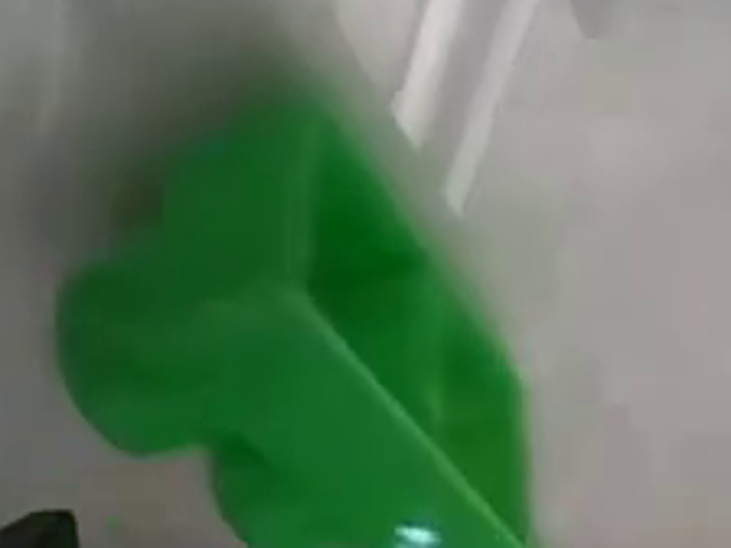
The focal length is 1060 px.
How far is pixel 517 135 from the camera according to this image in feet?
0.430

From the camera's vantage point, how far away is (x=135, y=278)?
0.117 metres

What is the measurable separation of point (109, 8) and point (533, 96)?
0.161 feet

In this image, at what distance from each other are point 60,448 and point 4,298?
0.110ft

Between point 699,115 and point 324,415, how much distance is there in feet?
0.197

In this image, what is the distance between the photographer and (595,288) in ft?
0.497

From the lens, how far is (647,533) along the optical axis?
0.658 feet

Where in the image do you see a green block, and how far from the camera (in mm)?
[305, 386], 109 mm

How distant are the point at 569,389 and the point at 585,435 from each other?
0.013 metres

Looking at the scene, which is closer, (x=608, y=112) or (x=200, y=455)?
(x=608, y=112)

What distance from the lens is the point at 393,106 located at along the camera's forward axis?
126 millimetres

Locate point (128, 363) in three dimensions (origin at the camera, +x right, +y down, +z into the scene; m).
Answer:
(-0.025, 0.010, 0.113)

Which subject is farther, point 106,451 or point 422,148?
point 106,451

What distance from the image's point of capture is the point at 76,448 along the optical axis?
0.164 meters

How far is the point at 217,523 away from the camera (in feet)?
0.597

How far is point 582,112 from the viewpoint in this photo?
130 mm

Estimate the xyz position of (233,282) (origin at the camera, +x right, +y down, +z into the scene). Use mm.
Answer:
(-13, 1, 106)

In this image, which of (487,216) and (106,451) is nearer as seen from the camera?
(487,216)
